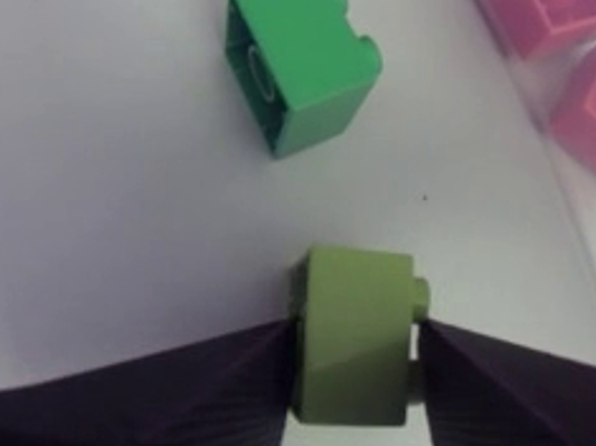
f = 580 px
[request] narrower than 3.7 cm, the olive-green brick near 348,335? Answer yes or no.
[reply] yes
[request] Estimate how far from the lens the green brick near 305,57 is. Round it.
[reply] 11 cm
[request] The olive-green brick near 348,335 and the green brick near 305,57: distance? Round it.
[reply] 5 cm
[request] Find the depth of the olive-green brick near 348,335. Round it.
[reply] 10 cm
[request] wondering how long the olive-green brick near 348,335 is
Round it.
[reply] 3 cm
